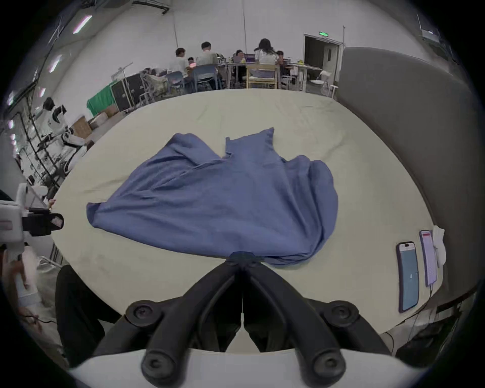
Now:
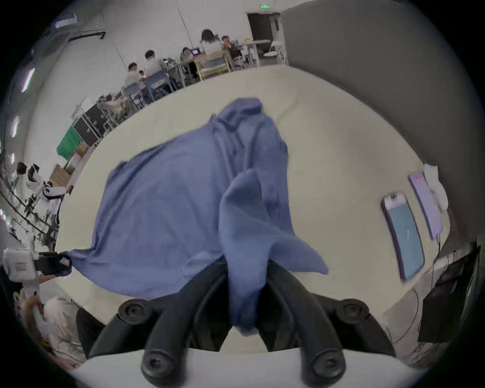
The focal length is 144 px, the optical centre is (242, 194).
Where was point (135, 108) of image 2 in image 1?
[174, 91]
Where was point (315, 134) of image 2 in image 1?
[356, 176]
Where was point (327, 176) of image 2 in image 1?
[361, 215]
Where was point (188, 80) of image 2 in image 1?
[232, 82]
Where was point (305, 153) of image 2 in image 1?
[347, 190]
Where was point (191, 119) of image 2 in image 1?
[244, 122]
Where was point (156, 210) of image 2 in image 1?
[199, 197]
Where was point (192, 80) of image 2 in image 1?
[237, 83]
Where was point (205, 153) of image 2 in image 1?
[260, 160]
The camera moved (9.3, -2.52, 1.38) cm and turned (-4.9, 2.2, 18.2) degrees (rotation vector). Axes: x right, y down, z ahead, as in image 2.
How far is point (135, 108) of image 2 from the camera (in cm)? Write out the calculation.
Match in image 1: (174, 91)
Lens distortion: too large to triangulate
Depth by eye ≈ 264.3 cm
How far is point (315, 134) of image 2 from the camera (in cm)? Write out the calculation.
Match in image 1: (356, 176)
Lens distortion: too large to triangulate
Depth by eye ≈ 32.0 cm
